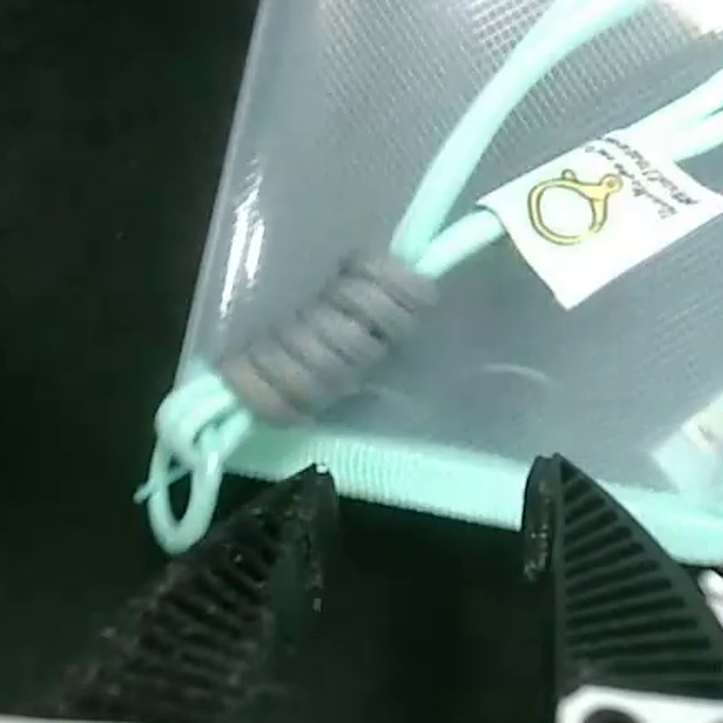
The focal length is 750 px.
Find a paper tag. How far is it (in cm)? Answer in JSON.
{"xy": [595, 211], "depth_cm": 14.5}
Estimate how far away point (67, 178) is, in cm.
15.3
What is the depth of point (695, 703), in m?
0.078
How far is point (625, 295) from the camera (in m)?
0.168
